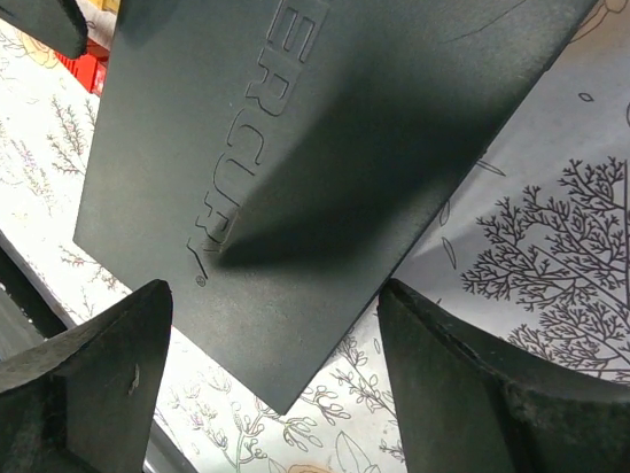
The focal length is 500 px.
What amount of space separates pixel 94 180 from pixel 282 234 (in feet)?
0.233

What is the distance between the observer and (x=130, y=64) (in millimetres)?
134

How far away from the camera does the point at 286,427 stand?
0.204 m

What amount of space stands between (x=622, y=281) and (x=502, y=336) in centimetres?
3.4

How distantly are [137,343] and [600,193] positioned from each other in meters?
0.114

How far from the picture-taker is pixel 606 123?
0.115 meters

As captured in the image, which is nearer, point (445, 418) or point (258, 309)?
point (445, 418)

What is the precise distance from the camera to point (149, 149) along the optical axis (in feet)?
0.471

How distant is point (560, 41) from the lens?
0.092 metres

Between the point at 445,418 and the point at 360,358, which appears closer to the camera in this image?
the point at 445,418

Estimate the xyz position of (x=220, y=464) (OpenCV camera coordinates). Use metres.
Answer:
(-0.046, 0.109, 0.236)

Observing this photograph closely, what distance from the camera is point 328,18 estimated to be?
107mm

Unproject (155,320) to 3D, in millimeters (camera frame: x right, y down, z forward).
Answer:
(-42, 22, 127)

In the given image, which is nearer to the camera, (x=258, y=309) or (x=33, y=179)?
(x=258, y=309)

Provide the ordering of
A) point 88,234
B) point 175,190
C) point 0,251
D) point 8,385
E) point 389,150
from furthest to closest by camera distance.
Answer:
point 0,251 > point 88,234 > point 175,190 > point 389,150 > point 8,385

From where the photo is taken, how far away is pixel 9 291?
0.262m

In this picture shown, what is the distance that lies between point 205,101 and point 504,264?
9.1cm

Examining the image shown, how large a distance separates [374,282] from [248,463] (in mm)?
141

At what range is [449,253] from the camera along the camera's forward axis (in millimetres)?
144

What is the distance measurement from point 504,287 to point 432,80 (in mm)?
66

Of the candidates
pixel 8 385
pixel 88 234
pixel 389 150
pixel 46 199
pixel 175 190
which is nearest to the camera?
pixel 8 385

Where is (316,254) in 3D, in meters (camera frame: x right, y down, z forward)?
(0.000, 0.005, 0.132)

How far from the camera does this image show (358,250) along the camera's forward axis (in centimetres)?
12.6
